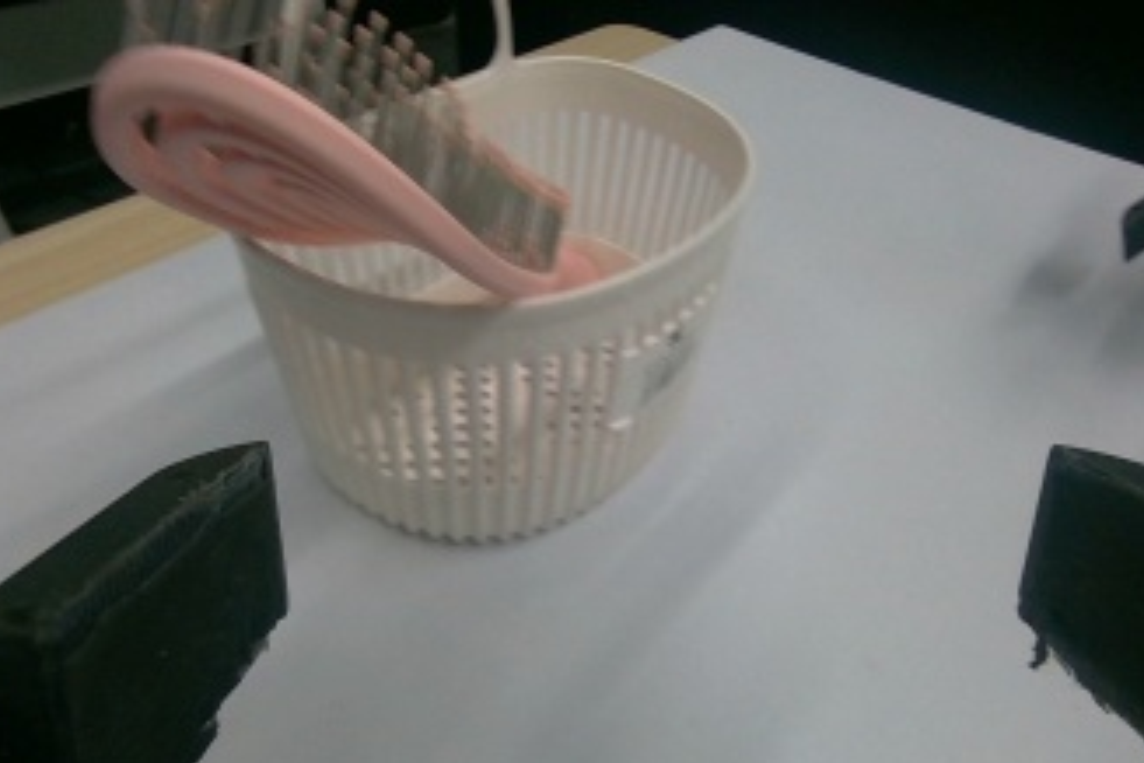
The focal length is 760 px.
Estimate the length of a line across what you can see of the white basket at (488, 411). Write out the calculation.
Physical size ≈ 16.9 cm
Opposite edges: (312, 446), (747, 140)
Size in pixels = sqrt((747 - 312)^2 + (446 - 140)^2) = 532 px
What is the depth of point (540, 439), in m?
0.216
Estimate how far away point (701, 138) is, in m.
0.264
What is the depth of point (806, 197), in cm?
43.5
